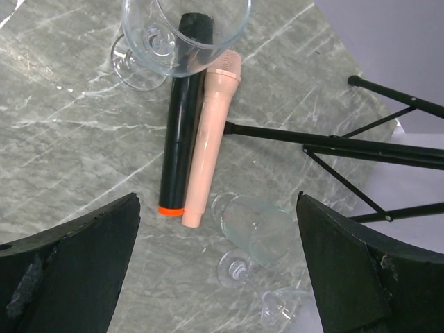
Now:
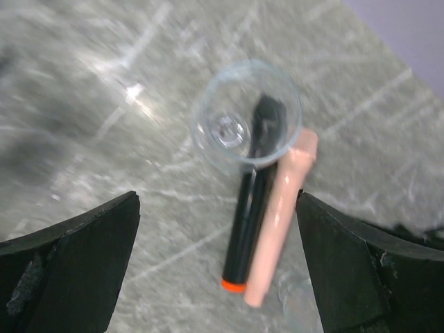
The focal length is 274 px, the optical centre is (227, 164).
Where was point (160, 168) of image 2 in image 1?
[75, 95]
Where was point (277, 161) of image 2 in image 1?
[205, 81]
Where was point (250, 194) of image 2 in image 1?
[181, 118]
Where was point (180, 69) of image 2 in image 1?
out of view
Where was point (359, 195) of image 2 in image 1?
[275, 118]
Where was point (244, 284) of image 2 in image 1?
[181, 209]
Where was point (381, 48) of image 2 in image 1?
out of view
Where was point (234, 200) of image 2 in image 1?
[163, 127]
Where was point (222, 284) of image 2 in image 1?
[159, 212]
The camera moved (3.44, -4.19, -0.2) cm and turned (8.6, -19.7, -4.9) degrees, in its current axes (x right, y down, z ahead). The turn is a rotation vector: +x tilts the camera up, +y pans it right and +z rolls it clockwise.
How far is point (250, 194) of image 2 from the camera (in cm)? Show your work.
Same point in image 1: (181, 118)
Lens distortion: small
Corrected for the turn = (181, 118) rotated by (-8.6, 19.7, 4.9) degrees = (279, 160)
Disparity in y = 160 - 194 = -34 px
Pixels from centre = 160 - 164 = -4 px
Depth = (focal length · move down - pixels from centre · move ahead) / disparity = (274 · (-4.19) - (-4) · (-0.2)) / (-34) = (-1148.06 - 0.8) / (-34) = -1148.86 / (-34) = 33.8 cm
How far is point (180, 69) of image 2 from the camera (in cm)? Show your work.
Same point in image 1: out of view, so can't triangulate
Depth by eye ≈ 35.2 cm
